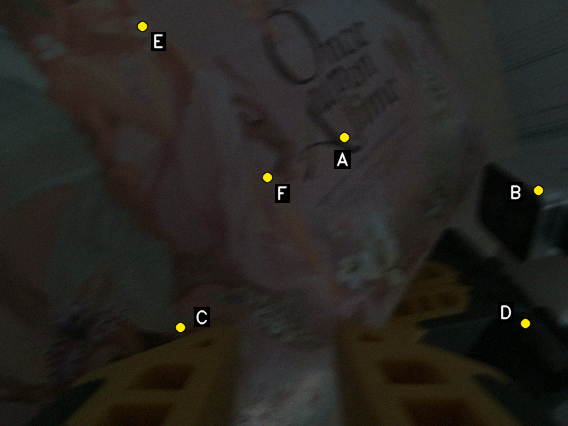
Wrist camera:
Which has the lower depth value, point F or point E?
Point E

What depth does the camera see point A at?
About 12.8 cm

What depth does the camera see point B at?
About 13.7 cm

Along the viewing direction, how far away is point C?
About 9.2 cm

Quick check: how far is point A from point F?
About 3.7 cm

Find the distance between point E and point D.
About 19.4 cm

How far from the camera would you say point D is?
About 16.1 cm

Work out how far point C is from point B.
About 14.2 cm

